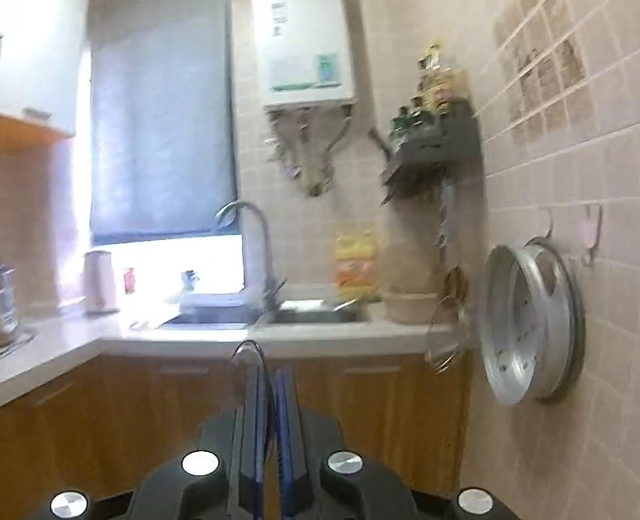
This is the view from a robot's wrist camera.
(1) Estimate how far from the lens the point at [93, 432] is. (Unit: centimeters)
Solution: I'd estimate 99.9 centimeters.
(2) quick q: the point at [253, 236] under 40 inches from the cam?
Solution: no
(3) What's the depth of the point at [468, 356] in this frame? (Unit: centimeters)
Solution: Somewhere near 101.8 centimeters.
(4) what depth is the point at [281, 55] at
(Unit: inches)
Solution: It's roughly 55.7 inches from the lens.
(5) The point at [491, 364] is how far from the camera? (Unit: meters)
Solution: I'd estimate 0.712 meters.
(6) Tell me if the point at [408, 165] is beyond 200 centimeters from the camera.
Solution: no
